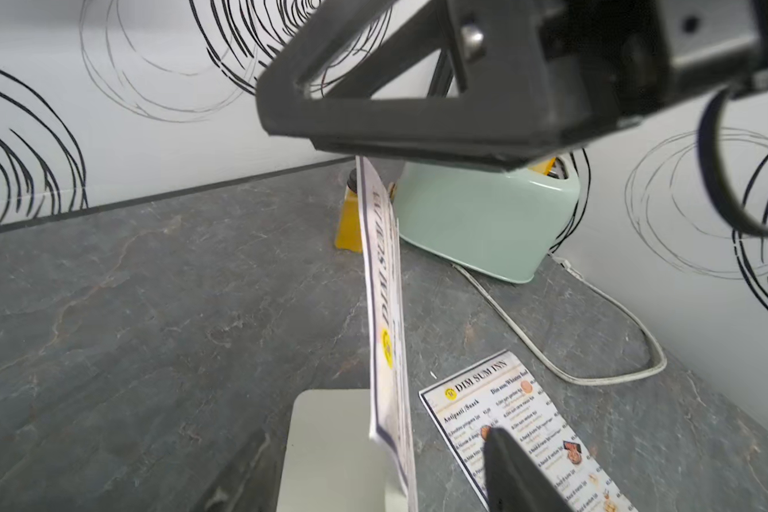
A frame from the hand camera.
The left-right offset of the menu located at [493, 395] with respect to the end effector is five inches right.
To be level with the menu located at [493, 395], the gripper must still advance nine inches.
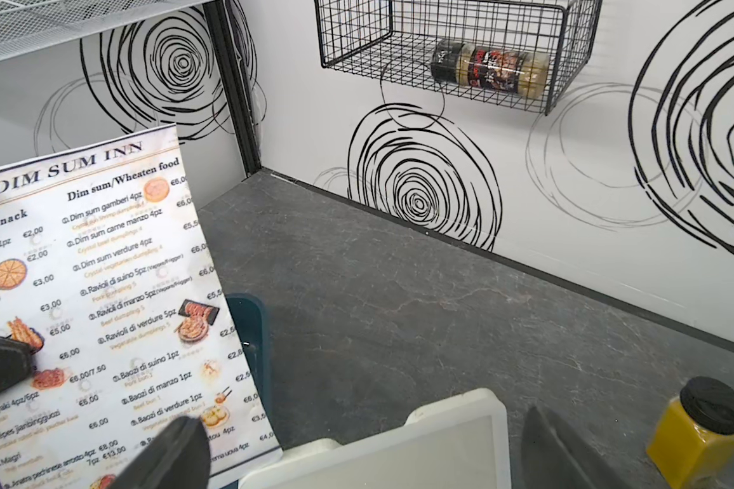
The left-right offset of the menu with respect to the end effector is six inches left.
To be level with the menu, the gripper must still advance five inches.
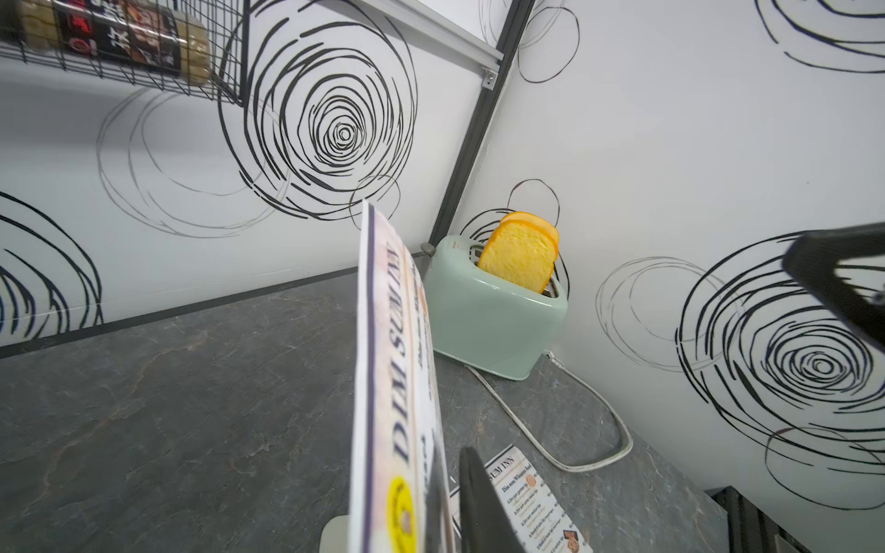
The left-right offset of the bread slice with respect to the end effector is five inches right.
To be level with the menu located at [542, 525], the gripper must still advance six inches.
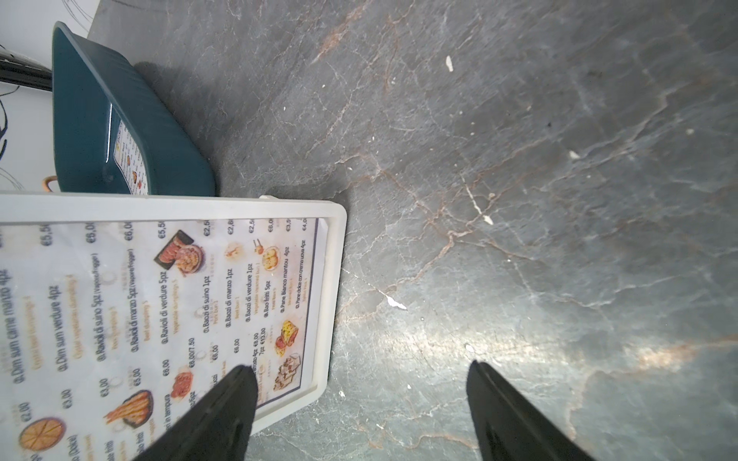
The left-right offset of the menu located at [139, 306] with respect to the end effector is four inches left.
